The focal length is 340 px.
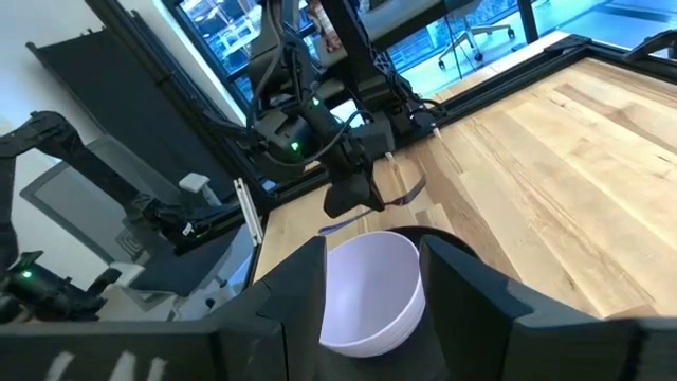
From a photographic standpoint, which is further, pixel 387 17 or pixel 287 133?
pixel 387 17

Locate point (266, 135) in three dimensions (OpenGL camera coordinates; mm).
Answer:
(-91, 63, -394)

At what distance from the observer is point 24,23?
2.641m

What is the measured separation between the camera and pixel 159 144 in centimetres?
290.9

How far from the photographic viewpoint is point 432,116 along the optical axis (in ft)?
2.337

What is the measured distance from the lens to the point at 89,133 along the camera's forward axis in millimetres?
2778

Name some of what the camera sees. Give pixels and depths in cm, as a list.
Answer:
- bowl [369, 291]: 43.5 cm

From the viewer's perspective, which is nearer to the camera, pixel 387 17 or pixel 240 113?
pixel 387 17

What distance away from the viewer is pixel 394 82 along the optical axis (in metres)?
0.664

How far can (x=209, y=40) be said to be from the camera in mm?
3559

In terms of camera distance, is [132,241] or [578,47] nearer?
[578,47]

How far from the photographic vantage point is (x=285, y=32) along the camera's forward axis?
1.339 feet

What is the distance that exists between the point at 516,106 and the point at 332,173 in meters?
0.409

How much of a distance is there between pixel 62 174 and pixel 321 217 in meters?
1.476

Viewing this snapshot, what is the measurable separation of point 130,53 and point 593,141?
781 millimetres

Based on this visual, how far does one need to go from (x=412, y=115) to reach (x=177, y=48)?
3364 millimetres

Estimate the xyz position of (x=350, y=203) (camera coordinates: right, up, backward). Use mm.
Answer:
(7, -16, -430)

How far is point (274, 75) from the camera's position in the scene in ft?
1.332
